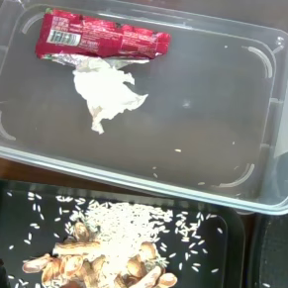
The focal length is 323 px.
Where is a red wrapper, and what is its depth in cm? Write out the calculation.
Pixel: (101, 37)
Endpoints: (40, 33), (169, 36)
Apparent span = sqrt((169 - 40)^2 + (36 - 33)^2) = 129 px
True span ≈ 14.0 cm
Depth = focal length * true span / apparent span = 323 * 14.0 / 129 = 35.1 cm
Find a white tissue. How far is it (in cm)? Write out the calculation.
Pixel: (105, 91)
Endpoints: (80, 56), (120, 112)
Apparent span = sqrt((120 - 80)^2 + (112 - 56)^2) = 69 px
True span ≈ 6.7 cm
Depth = focal length * true span / apparent span = 323 * 6.7 / 69 = 31.4 cm
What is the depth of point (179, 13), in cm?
34.1
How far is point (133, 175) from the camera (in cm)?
32.0
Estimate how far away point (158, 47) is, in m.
0.335
